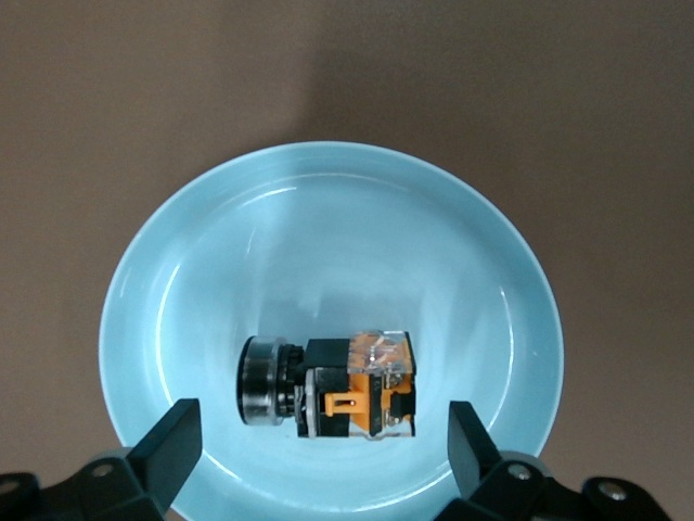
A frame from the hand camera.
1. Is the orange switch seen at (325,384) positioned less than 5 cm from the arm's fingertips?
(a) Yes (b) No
a
